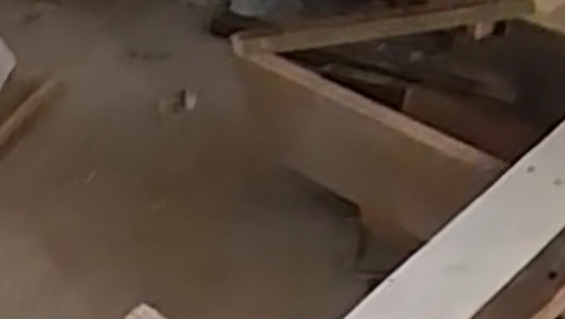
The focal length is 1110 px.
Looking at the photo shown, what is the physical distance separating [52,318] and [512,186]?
0.40 metres

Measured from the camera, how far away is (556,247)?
2.477ft

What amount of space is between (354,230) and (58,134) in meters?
0.36

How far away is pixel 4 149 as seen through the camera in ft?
3.92

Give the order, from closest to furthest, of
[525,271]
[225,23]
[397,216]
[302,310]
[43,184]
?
[525,271] → [302,310] → [397,216] → [43,184] → [225,23]

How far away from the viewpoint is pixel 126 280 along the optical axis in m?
1.00

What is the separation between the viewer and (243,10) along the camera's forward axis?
161.2cm

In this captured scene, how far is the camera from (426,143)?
2.969ft

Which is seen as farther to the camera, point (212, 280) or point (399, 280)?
point (212, 280)

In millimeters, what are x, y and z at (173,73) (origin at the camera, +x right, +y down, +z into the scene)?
(-140, -111, 1435)

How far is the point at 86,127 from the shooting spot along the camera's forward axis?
49.14 inches

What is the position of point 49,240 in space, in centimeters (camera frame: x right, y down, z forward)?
(-22.9, 7.9, 108.8)

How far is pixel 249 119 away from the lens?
1.10 m

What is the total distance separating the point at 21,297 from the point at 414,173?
0.36 metres

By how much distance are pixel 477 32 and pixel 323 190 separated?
0.45 meters

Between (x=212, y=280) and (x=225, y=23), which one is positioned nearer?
(x=212, y=280)

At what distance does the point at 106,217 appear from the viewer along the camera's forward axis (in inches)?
44.25

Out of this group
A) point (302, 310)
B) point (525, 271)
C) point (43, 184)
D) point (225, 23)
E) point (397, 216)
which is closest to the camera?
point (525, 271)

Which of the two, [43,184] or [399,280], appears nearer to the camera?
[399,280]

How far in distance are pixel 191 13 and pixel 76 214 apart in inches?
20.65

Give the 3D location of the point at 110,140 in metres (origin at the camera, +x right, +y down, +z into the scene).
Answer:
(-0.194, -0.022, 1.255)

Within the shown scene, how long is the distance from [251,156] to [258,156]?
0.02 meters

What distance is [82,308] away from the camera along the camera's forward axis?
37.02 inches
